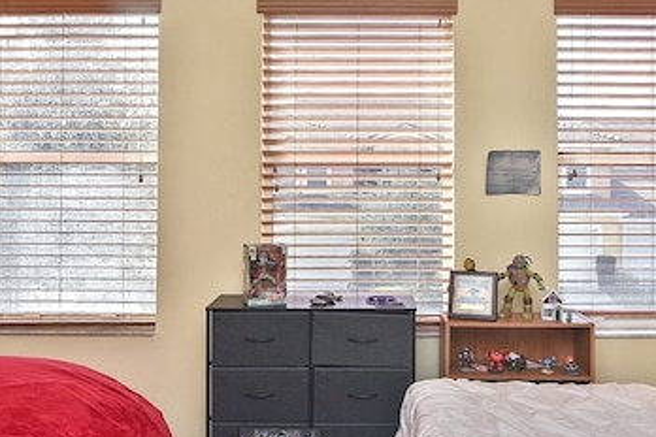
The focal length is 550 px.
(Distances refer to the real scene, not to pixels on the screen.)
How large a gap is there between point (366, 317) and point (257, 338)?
18.2 inches

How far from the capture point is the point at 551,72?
2.56 m

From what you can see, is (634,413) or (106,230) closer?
(634,413)

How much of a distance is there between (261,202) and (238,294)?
45 cm

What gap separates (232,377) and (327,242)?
2.45 ft

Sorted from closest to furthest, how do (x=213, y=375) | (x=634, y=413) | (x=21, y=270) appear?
1. (x=634, y=413)
2. (x=213, y=375)
3. (x=21, y=270)

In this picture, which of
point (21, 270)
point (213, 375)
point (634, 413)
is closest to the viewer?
point (634, 413)

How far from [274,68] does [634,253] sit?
194cm

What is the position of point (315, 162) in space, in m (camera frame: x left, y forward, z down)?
(0.05, 2.65, -0.27)

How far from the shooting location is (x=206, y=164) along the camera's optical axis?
106 inches

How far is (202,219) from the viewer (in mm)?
2689

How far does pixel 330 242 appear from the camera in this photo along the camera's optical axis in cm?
267

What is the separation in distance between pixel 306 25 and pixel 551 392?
192 cm

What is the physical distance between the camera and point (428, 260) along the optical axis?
264cm

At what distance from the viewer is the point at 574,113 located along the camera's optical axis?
258cm

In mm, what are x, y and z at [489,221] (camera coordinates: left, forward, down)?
(-771, 2593, 12)

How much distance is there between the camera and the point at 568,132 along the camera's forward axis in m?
2.59

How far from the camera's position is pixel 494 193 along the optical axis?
8.49ft

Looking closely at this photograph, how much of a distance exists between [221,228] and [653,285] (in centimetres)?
209

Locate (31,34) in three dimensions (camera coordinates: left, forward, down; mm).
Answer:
(1416, 2715, -885)

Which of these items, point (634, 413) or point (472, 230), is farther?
point (472, 230)

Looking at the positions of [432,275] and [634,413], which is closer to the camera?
[634,413]

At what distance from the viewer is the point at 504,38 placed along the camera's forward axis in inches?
101
